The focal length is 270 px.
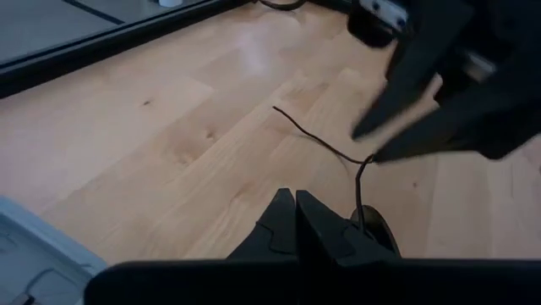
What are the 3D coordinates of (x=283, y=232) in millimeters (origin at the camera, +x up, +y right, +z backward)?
(-20, 3, -70)

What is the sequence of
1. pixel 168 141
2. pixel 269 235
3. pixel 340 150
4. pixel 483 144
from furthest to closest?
1. pixel 340 150
2. pixel 168 141
3. pixel 483 144
4. pixel 269 235

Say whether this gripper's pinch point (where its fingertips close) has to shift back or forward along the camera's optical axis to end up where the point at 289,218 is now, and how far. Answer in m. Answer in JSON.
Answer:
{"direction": "back", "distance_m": 0.031}

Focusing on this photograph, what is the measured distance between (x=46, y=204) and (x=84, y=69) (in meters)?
0.163

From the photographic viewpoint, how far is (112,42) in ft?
0.956

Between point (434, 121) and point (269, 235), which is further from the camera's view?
point (434, 121)

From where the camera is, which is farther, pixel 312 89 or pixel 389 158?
pixel 312 89

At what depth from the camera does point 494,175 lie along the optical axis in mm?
250

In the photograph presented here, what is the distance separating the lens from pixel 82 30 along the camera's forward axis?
1.916 m

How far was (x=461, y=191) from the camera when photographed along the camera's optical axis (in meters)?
0.229

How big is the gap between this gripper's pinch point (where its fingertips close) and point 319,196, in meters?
0.099

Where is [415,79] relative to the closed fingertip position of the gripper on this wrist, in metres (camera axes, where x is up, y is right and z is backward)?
(0.054, 0.056, -0.016)

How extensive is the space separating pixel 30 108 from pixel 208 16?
0.875ft

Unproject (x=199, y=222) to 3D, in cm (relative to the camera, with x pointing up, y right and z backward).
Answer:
(-4.4, -4.7, -17.7)

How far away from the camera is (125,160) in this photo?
20.2 cm

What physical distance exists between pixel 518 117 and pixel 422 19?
6.4cm

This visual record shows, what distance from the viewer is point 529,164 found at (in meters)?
0.269

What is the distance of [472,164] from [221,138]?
0.771 feet

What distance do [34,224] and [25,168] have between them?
77 millimetres

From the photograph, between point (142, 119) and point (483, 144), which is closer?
point (483, 144)

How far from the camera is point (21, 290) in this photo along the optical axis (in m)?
0.132

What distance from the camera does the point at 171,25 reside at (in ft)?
1.158

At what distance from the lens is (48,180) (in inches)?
7.13

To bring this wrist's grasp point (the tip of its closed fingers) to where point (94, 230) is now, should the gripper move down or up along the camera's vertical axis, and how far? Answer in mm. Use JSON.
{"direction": "down", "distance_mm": 26}

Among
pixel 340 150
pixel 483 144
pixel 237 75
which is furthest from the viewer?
pixel 237 75

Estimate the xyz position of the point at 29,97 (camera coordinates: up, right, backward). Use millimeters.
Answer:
(50, -210, -234)

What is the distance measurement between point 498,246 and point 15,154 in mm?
352
